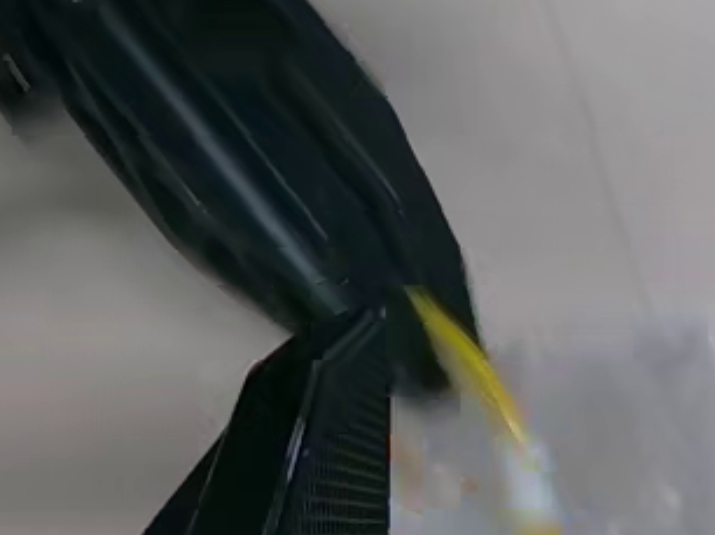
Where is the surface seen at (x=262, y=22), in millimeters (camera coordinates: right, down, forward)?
(-12, -31, 118)

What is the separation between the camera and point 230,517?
0.226 feet

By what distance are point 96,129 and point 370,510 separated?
0.070 metres

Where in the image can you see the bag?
[662,484]

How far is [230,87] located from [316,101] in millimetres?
11

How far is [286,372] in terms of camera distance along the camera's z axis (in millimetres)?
82

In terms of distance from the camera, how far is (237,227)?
11.7cm

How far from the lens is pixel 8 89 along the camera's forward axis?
0.154 meters

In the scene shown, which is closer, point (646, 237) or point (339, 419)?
point (339, 419)

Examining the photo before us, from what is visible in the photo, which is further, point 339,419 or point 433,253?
point 433,253

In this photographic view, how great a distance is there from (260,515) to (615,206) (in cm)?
24.0

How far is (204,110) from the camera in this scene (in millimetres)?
116

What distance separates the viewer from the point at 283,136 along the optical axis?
117 millimetres

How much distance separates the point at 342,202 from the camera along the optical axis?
0.119 m

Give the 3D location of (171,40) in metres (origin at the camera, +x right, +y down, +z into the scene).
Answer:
(-0.023, -0.028, 0.118)

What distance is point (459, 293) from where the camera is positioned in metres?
0.127
